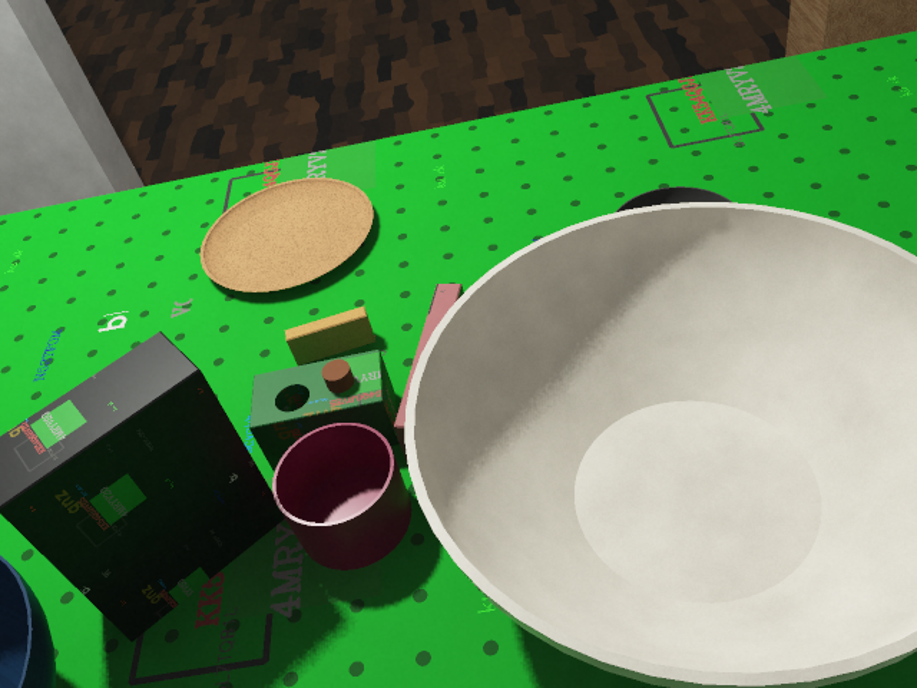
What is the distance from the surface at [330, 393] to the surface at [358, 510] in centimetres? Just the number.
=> 7
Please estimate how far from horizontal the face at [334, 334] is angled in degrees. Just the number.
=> 89
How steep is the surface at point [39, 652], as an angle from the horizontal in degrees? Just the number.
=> 86
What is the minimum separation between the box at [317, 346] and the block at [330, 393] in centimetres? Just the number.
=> 4
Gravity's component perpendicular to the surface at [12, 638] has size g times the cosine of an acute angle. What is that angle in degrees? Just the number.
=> 44
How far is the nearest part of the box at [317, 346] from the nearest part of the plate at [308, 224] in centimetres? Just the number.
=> 6
